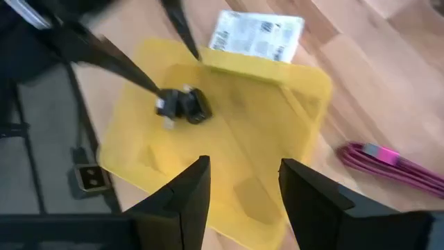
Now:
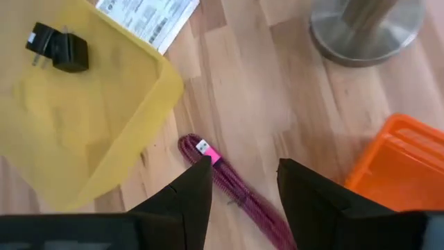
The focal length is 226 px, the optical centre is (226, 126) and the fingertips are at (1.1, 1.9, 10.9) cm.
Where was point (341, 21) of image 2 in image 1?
out of view
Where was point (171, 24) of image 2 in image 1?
[287, 50]
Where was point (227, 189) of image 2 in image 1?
[418, 183]
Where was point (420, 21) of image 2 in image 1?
out of view
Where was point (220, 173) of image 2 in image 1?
[404, 170]
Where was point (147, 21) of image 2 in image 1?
[262, 54]
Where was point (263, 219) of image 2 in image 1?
out of view
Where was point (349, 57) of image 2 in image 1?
out of view
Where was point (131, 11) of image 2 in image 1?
[244, 51]
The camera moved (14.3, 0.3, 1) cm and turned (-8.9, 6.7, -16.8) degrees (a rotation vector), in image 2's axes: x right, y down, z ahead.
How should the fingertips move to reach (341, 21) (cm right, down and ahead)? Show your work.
Same point in image 1: out of view, so can't triangulate
Estimated depth ≈ 22.2 cm
Right of the camera = (x − centre x) × depth / focal length = (341 − 226) × 22.2 / 226 = 11.3 cm
Down from the camera = (y − centre y) × depth / focal length = (21 − 126) × 22.2 / 226 = -10.3 cm
Offset = (right, down, depth) − fingertips = (11.3, -10.3, 22.2) − (1.1, 1.9, 10.9) = (10.2, -12.2, 11.3) cm
Between the fingers? no
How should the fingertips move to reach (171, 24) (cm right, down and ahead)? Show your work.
Same point in image 1: (287, 50)
Lens distortion: small
Corrected for the turn = (287, 50) rotated by (8.9, -6.7, 16.8) degrees = (287, 30)
Shift in x = 287 − 171 = 116 px
Pixels from centre = 287 − 226 = 61 px
Depth = (focal length × move right − pixels from centre × move ahead) / shift = (226 × 14.3 − 61 × 1) / 116 = (3231.8 − 61) / 116 = 3170.8 / 116 = 27.3 cm
Right of the camera ≈ -6.8 cm
Down from the camera ≈ -12.4 cm
Offset = (right, down, depth) − fingertips = (-6.8, -12.4, 27.3) − (1.1, 1.9, 10.9) = (-7.9, -14.3, 16.4) cm
Between the fingers? no
